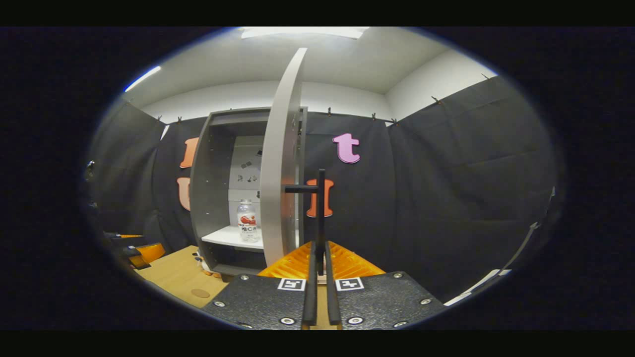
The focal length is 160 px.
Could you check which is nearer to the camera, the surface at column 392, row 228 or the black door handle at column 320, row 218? the black door handle at column 320, row 218
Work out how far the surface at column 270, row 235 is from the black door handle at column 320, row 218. approximately 4.8 centimeters
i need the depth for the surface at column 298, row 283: approximately 6.5 centimeters
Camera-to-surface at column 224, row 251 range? approximately 64.5 centimeters
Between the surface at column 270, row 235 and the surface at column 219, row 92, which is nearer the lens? the surface at column 270, row 235
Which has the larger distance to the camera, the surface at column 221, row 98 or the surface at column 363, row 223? the surface at column 221, row 98
